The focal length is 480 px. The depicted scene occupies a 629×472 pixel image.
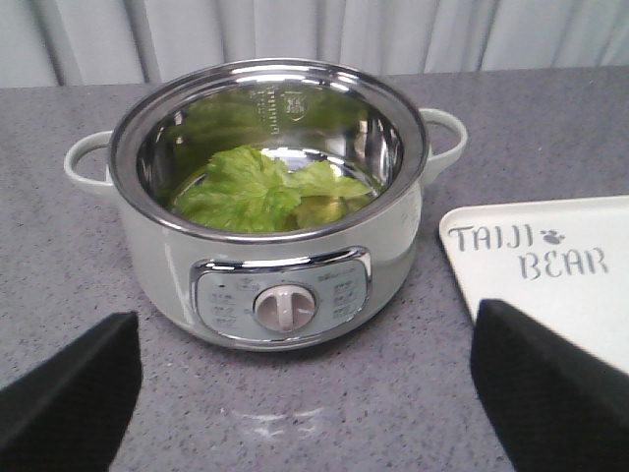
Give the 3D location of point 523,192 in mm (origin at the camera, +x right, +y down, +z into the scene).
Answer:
(233, -24, 515)

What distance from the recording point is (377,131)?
0.41 metres

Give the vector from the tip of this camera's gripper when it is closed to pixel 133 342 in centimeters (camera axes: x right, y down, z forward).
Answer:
(-3.6, -0.3, -1.8)

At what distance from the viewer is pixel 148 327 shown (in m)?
0.40

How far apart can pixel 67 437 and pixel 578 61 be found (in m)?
0.83

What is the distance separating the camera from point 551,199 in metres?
0.51

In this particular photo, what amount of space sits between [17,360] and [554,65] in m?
0.77

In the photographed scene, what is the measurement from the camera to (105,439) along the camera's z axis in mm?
90

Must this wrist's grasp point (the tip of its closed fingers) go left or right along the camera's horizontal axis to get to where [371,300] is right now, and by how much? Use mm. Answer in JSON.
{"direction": "right", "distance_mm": 48}

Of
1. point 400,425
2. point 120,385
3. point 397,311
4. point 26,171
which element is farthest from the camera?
point 26,171

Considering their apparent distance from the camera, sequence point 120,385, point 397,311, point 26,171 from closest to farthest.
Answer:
1. point 120,385
2. point 397,311
3. point 26,171

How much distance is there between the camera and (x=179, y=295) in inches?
12.86

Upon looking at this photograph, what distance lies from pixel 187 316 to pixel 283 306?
0.08 metres

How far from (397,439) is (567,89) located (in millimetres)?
562

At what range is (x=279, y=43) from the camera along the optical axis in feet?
2.24

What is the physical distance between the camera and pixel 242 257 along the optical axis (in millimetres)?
291

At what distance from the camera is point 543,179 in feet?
1.74

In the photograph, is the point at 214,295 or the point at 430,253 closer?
the point at 214,295

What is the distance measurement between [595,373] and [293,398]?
0.29m

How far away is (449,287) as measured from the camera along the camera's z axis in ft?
1.39

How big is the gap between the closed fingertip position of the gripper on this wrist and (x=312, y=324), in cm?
20.6

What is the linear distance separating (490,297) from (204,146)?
281mm

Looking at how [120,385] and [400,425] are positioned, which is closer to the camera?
[120,385]

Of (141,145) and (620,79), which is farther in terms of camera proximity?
(620,79)

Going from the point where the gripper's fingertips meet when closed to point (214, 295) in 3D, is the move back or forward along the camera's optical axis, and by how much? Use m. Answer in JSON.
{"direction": "forward", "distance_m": 0.185}

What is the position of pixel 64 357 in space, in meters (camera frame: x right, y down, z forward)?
(-0.044, 0.026, 0.090)

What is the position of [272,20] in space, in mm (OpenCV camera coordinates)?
(-40, -263, 658)
